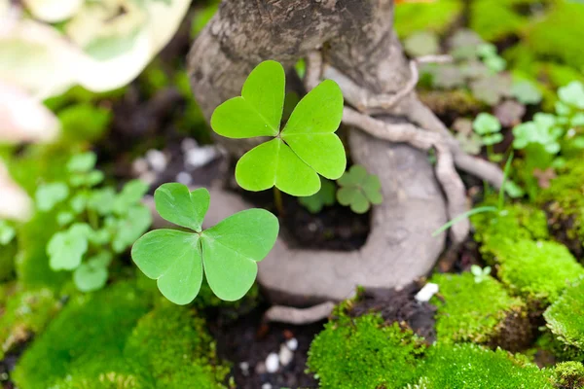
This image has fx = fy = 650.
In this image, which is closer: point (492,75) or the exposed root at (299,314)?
That would be the exposed root at (299,314).
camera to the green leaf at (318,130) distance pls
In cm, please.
11.4 cm from the camera.
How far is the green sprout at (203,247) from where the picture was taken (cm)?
It's 11.2 cm away.
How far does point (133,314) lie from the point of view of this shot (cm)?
Close to 14.0 cm.
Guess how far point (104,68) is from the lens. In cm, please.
About 17.4 cm from the camera.
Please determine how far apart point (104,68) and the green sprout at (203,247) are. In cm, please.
My estimate is 8.3 cm.
